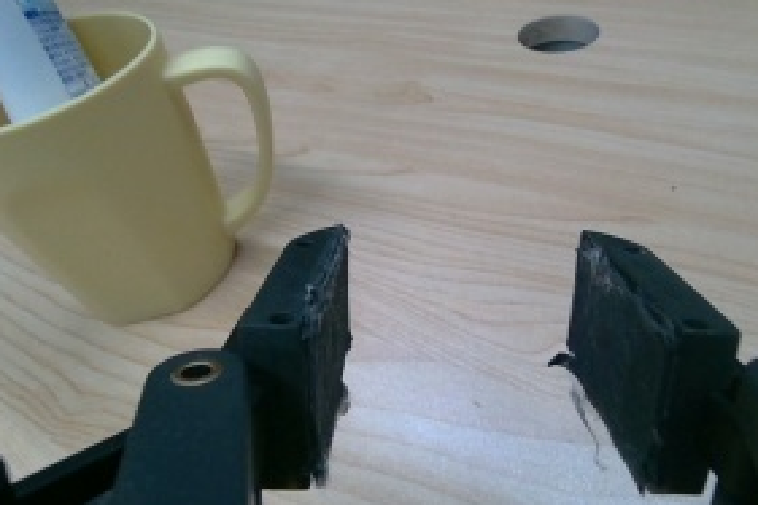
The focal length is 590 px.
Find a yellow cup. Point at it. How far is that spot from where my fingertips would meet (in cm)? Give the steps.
Where the fingertips would meet: pixel (460, 290), depth ≈ 11.2 cm
Yellow cup: pixel (87, 179), depth ≈ 19.1 cm
Ahead = object depth − fingertip depth = 19.1 − 11.2 = 7.9 cm
Right of the fingertips ≈ -11.6 cm
Down from the fingertips ≈ -3.2 cm
Total distance = √(ahead² + right² + down²) = √(7.9² + (-11.6)² + (-3.2)²) = 14.4 cm
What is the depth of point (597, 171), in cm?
26.9
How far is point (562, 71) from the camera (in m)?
0.335
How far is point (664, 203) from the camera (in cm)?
24.8
